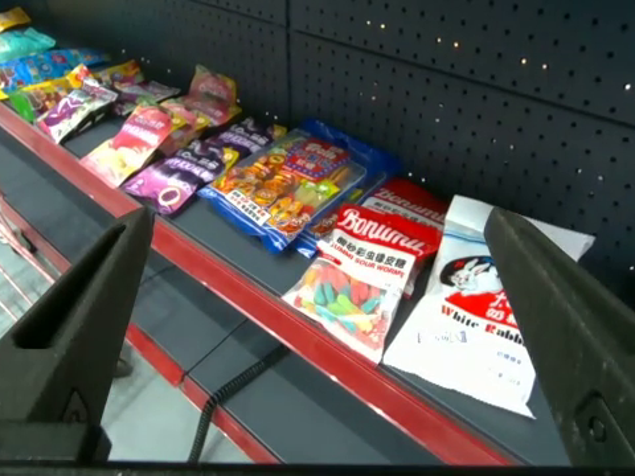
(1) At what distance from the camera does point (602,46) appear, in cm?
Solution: 43.6
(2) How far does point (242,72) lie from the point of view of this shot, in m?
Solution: 0.757
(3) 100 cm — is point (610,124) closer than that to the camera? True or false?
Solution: true
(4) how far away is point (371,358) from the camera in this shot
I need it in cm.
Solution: 43.9
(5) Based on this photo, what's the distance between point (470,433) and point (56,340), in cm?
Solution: 41.1
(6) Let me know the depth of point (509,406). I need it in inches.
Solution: 16.3
